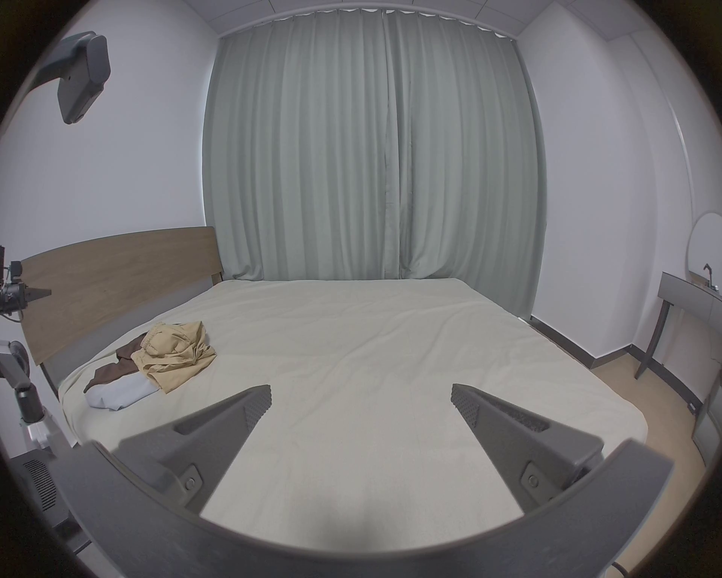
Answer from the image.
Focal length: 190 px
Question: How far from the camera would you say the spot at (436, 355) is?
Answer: 0.557 metres

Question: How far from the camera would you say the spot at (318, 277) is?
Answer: 1.494 metres

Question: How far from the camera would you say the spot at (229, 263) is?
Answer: 1.402 metres

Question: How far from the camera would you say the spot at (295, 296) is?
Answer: 1.120 metres

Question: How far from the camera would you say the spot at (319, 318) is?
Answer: 0.842 metres

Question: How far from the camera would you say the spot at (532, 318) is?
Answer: 1.380 metres

